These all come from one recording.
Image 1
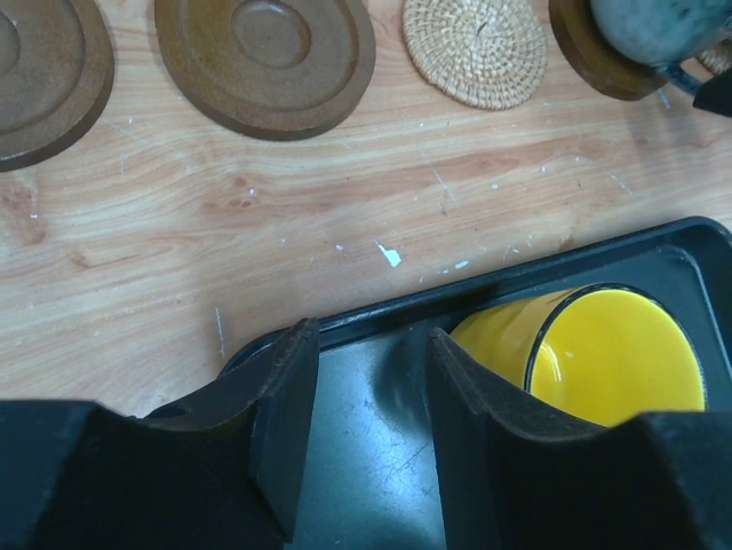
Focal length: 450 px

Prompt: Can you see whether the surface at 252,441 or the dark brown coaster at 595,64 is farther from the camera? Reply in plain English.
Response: Probably the dark brown coaster at 595,64.

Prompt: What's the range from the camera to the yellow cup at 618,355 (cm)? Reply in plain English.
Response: Somewhere near 20.9 cm.

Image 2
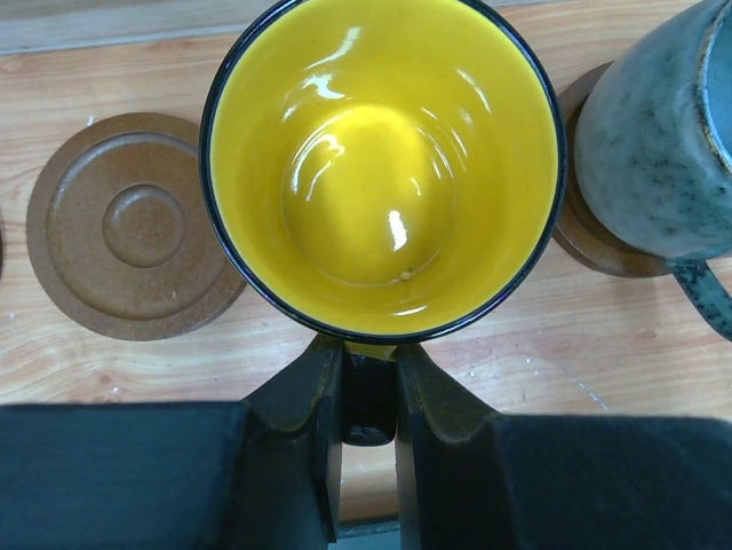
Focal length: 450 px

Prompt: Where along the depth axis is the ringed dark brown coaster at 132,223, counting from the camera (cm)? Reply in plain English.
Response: 21.6 cm from the camera.

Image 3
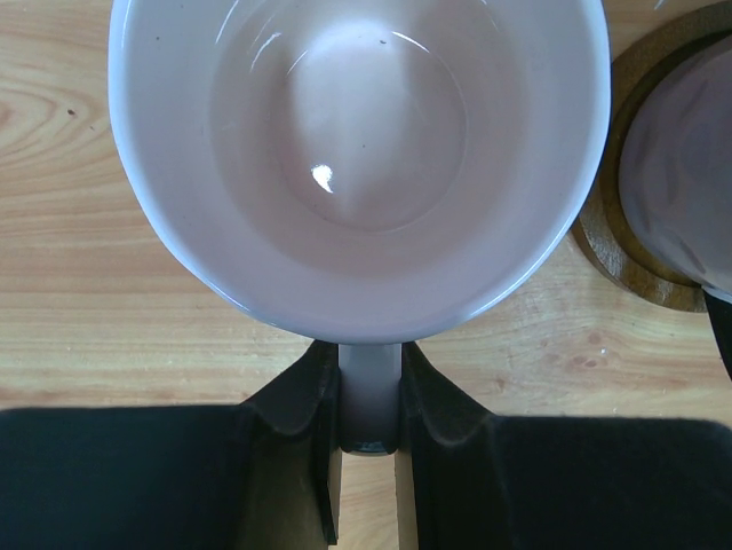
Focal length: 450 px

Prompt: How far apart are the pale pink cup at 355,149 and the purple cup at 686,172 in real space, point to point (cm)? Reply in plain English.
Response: Straight line: 9.3 cm.

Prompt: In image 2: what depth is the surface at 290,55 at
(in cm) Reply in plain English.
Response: Around 11.0 cm.

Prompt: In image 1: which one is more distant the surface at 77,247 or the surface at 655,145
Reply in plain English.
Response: The farther one is the surface at 655,145.

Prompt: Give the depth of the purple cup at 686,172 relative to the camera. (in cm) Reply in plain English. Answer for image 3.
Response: It's about 12.0 cm away.

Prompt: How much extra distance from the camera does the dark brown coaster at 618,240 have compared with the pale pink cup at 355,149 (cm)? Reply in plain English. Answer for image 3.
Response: Around 3.4 cm, I think.

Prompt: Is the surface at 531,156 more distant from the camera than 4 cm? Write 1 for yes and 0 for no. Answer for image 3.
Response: 1

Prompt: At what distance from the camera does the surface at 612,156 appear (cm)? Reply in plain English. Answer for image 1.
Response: About 29.9 cm from the camera.

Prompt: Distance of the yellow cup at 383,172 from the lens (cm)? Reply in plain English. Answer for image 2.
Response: Roughly 13.7 cm from the viewpoint.

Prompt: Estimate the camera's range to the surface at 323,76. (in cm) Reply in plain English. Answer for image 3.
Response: Somewhere near 13.2 cm.

